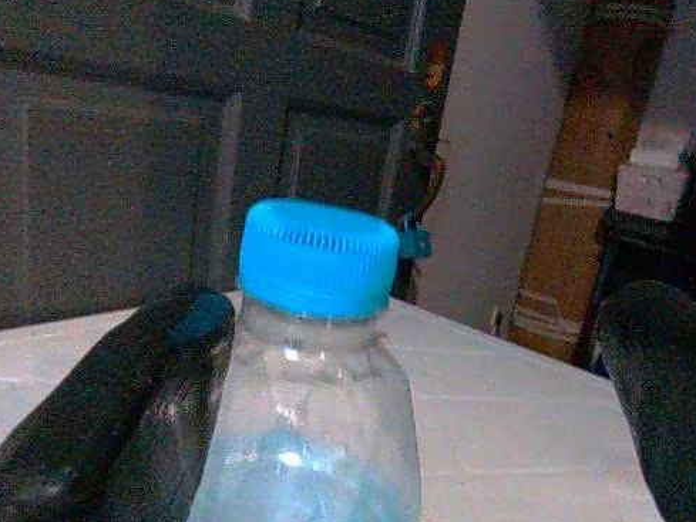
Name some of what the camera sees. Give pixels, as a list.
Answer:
- water bottle (298,462)

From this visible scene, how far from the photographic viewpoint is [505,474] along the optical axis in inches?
16.31

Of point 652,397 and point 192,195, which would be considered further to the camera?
point 192,195

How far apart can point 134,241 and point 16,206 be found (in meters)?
0.109

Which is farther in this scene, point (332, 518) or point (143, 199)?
point (143, 199)

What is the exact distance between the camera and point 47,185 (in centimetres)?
48.1

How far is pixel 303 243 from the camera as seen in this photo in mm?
97

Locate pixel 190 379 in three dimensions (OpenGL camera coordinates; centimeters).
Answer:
(-2.1, -1.6, -7.8)

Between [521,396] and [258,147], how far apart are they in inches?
15.16

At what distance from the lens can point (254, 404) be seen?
107 mm

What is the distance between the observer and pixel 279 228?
0.321 feet

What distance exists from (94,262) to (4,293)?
2.95 inches

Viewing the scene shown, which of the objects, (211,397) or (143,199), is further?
(143,199)

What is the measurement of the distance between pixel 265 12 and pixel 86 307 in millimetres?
346

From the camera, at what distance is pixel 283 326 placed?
0.344ft

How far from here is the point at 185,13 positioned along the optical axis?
1.763 ft

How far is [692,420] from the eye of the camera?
0.072 meters

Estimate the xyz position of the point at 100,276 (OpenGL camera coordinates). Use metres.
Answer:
(-0.226, -0.014, -0.540)
